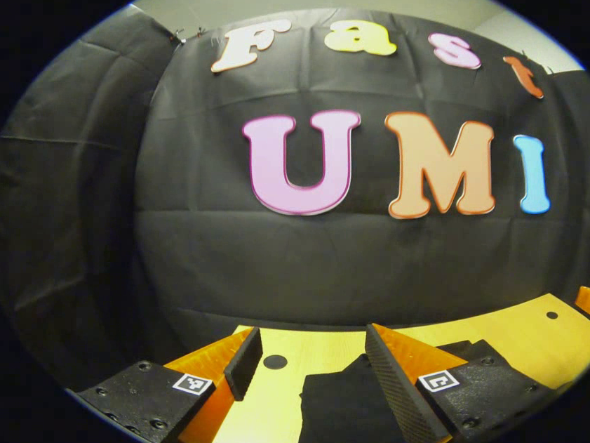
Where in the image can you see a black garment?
(339, 413)

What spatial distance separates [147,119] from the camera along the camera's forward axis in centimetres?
60.0

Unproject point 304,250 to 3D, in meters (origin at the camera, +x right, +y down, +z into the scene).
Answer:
(0.023, 0.080, 0.525)

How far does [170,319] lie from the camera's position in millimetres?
628

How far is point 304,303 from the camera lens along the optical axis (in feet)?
1.774

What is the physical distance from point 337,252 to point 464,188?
378 millimetres

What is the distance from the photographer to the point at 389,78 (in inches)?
17.52

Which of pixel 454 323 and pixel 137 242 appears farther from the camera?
pixel 137 242

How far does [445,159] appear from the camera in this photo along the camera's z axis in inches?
17.04

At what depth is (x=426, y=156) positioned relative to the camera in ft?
1.450

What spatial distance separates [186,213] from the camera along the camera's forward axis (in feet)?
1.902

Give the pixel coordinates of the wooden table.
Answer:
(536, 334)

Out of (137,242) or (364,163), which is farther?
(137,242)

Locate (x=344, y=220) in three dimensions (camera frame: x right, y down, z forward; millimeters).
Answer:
(113, -2, 502)

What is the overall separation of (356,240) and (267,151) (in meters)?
0.331

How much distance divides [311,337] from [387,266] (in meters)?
0.269

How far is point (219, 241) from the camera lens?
56.4cm

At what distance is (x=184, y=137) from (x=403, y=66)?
0.698 meters
